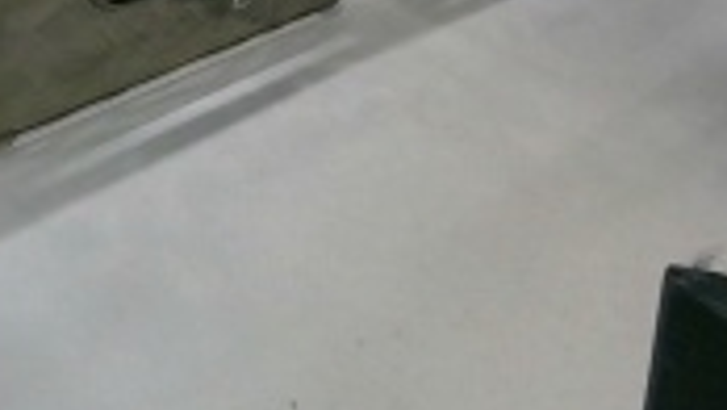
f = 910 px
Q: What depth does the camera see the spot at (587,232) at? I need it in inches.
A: 9.9 inches.
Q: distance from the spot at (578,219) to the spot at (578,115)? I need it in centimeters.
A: 5.4 centimeters.
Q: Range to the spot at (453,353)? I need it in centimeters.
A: 20.3 centimeters.
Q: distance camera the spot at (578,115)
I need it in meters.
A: 0.296 meters.
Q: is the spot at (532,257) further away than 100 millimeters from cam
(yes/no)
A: Yes.
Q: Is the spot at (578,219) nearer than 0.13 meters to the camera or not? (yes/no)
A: No.
